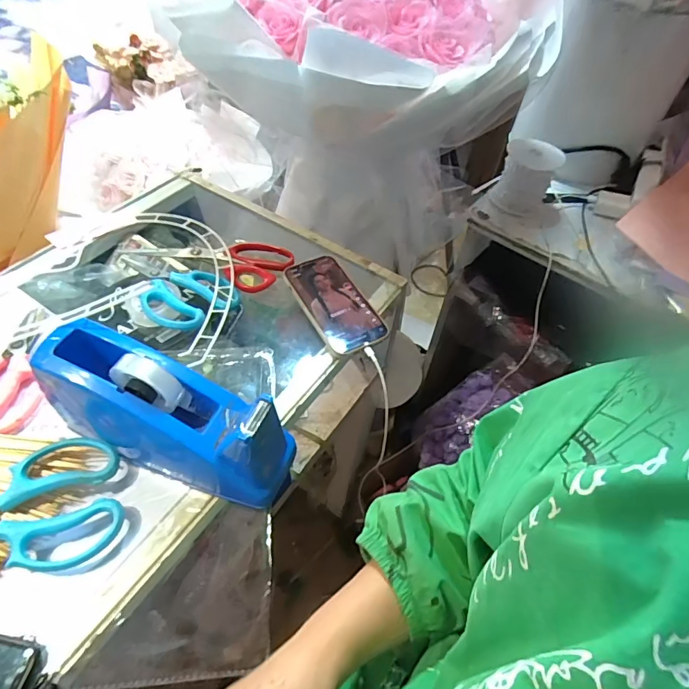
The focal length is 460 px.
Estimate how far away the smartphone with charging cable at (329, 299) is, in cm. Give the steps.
Endpoints: (306, 261), (364, 348)
Real size ≈ 12.5 cm
Size in the image = √((364 − 306)² + (348 − 261)²) = 105 px
Depth = focal length × real size ÷ size in the image = 460 × 12.5 ÷ 105 = 54.8 cm
